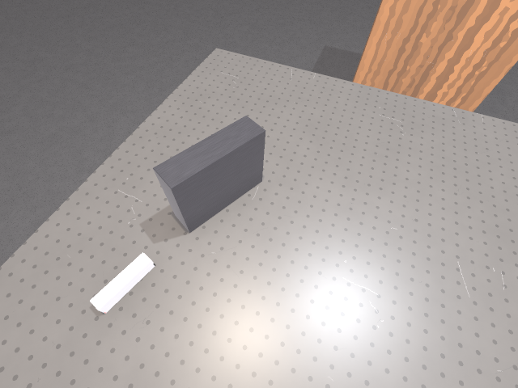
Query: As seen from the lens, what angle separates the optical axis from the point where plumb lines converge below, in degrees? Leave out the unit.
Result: 34
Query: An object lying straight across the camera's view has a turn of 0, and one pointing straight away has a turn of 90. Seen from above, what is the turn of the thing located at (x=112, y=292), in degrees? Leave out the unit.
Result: 52
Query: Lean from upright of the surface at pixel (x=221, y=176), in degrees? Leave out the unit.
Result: 0
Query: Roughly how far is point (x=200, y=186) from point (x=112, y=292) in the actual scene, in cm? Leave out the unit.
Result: 16.9
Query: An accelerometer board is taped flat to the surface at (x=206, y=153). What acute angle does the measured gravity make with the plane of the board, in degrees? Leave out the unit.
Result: 90
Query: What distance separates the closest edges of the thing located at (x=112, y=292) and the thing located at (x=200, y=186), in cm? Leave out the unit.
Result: 6.4
